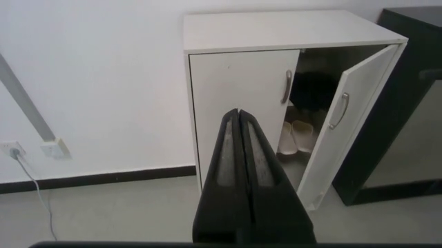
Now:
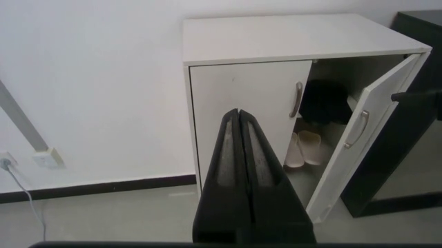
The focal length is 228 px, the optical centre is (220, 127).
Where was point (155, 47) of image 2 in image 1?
[157, 42]
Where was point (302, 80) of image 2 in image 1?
[291, 69]
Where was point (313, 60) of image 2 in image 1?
[301, 50]
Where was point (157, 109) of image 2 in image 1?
[159, 100]
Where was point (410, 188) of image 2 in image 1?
[398, 176]
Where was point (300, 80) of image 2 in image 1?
[290, 68]
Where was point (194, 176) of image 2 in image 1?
[194, 167]
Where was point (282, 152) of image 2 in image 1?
[274, 138]
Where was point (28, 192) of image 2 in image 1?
[36, 182]
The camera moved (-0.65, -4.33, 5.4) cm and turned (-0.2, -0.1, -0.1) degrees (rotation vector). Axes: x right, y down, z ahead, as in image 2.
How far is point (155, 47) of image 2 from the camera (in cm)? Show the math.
In image 1: (157, 42)
Lens distortion: small
Corrected for the turn = (157, 42) rotated by (0.2, 0.1, 0.1) degrees = (157, 41)
Disparity in y = 41 - 47 = -6 px, too small to triangulate
Depth ≈ 74.6 cm
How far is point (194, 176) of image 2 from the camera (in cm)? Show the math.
In image 1: (194, 167)
Lens distortion: small
Corrected for the turn = (194, 167) rotated by (0.2, 0.1, 0.1) degrees = (194, 166)
Disparity in y = 166 - 176 = -10 px
Pixels from centre = 166 - 127 = 39 px
Depth = (focal length * move down - pixels from centre * move ahead) / disparity = (228 * (-4.33) - 39 * 5.4) / (-10) = (-987.24 - 210.6) / (-10) = -1197.84 / (-10) = 119.8 cm
